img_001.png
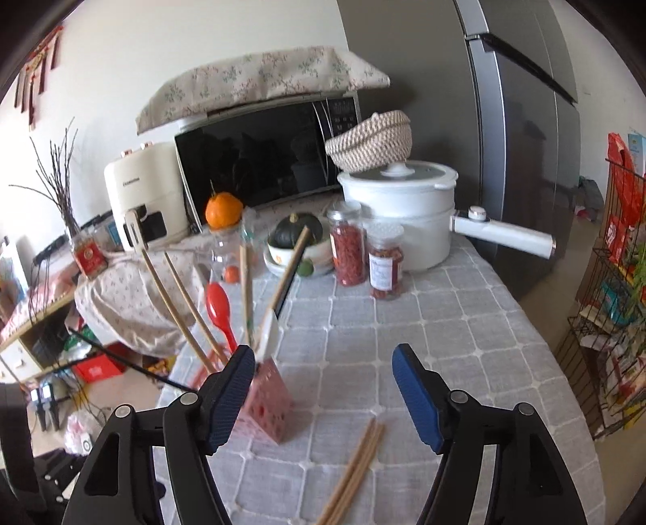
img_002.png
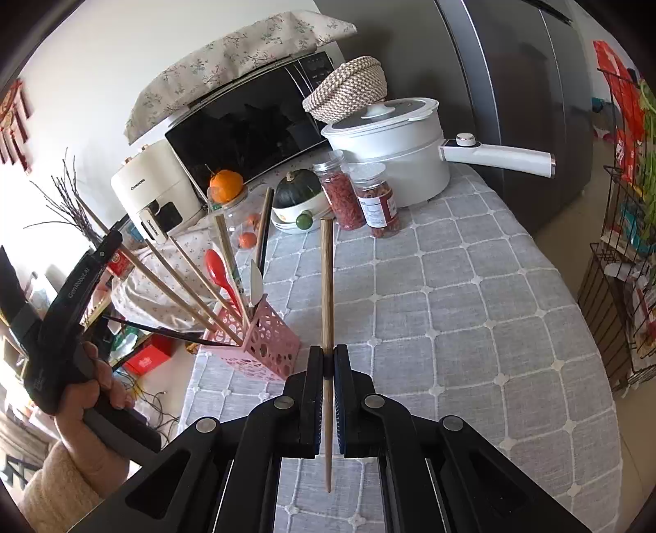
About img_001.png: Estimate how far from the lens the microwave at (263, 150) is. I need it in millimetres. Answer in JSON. {"result_mm": 505}
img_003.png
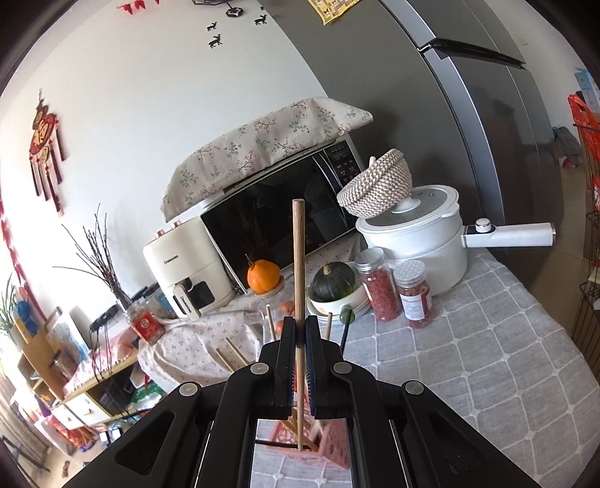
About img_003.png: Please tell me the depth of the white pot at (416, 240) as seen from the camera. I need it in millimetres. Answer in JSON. {"result_mm": 363}
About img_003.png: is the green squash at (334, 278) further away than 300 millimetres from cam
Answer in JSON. {"result": true}
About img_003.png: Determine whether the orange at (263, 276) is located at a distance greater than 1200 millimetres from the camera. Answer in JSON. {"result": false}
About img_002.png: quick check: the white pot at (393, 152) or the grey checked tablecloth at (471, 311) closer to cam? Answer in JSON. {"result": "grey checked tablecloth"}
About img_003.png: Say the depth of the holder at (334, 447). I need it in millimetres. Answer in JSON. {"result_mm": 210}
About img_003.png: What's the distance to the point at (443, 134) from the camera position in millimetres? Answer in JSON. {"result_mm": 429}
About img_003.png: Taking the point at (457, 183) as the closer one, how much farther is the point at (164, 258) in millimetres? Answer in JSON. {"result_mm": 114}
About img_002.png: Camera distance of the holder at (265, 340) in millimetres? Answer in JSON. {"result_mm": 280}
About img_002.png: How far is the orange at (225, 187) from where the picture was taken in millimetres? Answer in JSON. {"result_mm": 472}
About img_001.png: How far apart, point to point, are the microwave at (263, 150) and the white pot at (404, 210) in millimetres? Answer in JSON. {"result_mm": 357}
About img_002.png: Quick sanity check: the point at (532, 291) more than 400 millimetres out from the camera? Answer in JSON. {"result": false}
